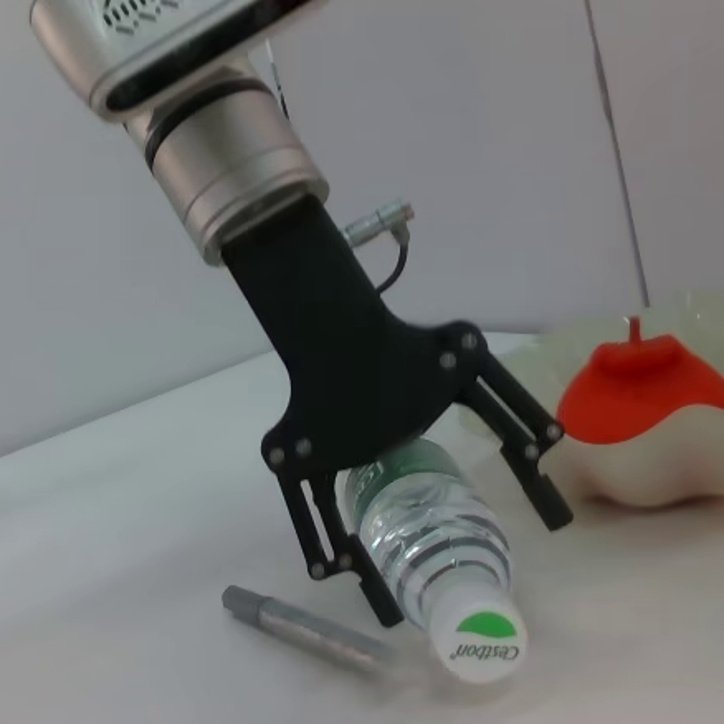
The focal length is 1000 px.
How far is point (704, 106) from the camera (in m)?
0.661
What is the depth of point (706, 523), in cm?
45.4
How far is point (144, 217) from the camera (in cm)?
98.8
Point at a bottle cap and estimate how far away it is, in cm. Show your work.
Pixel: (476, 628)
Edges: (453, 584), (500, 679)
Size in pixels = sqrt((500 - 453)^2 + (679 - 584)^2) = 106 px
Physical size ≈ 3.6 cm
Distance = focal length * physical size / size in pixels = 1000 * 3.6 / 106 = 34.0 cm
